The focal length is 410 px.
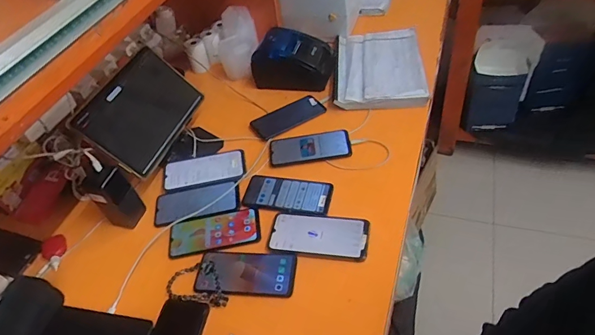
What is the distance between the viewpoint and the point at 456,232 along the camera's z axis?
161.4cm

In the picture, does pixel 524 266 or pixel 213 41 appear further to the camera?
pixel 524 266

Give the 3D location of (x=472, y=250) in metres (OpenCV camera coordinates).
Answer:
(0.676, 0.320, 1.583)

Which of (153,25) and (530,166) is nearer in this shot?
(153,25)

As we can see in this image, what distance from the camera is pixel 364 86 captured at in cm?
93.7

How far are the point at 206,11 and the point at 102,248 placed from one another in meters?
0.705

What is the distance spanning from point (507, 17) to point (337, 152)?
107.5cm

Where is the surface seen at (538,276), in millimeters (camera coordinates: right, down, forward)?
(878, 399, 1497)

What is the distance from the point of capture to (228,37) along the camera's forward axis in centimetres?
106.8

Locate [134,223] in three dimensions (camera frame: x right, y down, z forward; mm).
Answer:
(-307, 105, 771)

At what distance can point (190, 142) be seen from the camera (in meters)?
0.913

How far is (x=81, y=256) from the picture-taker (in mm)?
736

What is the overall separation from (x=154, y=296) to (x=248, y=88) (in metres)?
0.565

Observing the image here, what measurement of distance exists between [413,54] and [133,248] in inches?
30.23

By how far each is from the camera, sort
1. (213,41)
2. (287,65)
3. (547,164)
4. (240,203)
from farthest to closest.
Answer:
(547,164) > (213,41) > (287,65) > (240,203)

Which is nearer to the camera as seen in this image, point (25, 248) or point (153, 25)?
point (25, 248)

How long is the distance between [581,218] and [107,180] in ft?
5.293

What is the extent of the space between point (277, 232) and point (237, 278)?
103mm

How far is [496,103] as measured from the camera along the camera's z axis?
1.621 meters

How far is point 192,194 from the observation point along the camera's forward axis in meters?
0.800

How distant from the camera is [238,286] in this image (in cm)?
66.3

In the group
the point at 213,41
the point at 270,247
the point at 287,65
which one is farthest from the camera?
the point at 213,41

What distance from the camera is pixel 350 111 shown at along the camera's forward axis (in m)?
0.921
